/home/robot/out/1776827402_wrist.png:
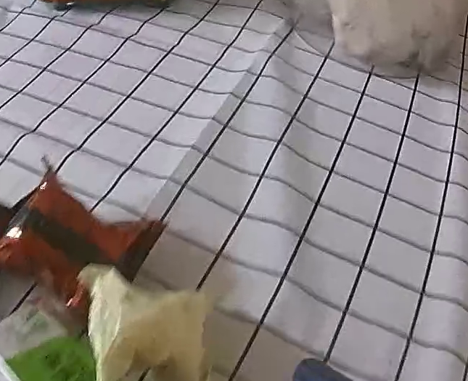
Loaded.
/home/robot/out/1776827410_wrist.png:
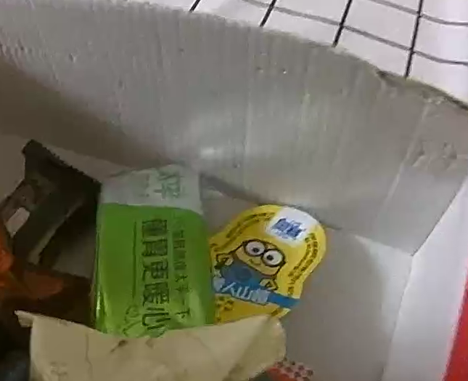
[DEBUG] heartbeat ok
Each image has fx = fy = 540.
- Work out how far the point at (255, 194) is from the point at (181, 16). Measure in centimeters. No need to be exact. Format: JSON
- {"result_cm": 10}
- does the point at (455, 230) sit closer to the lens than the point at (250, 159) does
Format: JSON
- {"result": true}
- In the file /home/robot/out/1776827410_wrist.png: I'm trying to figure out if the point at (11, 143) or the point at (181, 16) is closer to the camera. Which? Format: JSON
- {"result": "point at (181, 16)"}
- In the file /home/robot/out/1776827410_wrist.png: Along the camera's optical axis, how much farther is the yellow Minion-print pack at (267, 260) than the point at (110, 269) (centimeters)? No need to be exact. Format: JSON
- {"result_cm": 3}
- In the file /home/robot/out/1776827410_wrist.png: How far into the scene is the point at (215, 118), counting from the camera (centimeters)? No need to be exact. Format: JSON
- {"result_cm": 22}
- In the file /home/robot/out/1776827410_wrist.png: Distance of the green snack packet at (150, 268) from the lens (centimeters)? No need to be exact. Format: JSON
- {"result_cm": 20}
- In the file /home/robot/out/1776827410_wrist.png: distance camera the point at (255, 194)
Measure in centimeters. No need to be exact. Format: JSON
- {"result_cm": 26}
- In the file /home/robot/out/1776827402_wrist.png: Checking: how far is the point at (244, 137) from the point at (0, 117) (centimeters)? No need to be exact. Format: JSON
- {"result_cm": 21}
